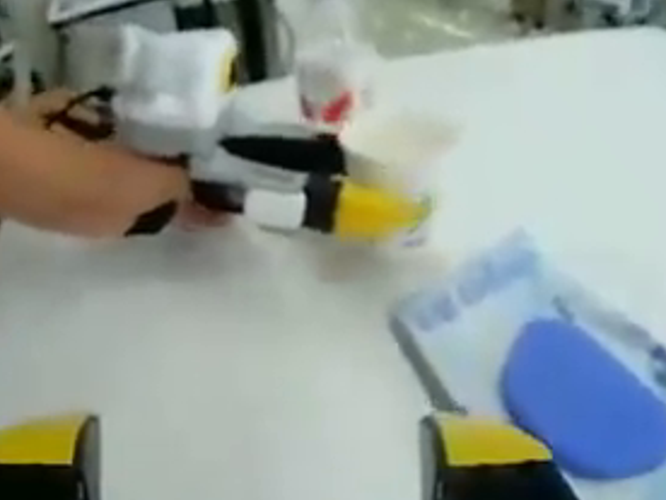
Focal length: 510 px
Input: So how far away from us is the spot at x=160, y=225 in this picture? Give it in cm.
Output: Approximately 31.2 cm
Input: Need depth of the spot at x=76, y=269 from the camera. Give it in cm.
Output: Approximately 33.3 cm
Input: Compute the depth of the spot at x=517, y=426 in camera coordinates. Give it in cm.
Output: Approximately 22.6 cm
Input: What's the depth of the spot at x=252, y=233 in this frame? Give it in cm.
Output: Approximately 36.5 cm
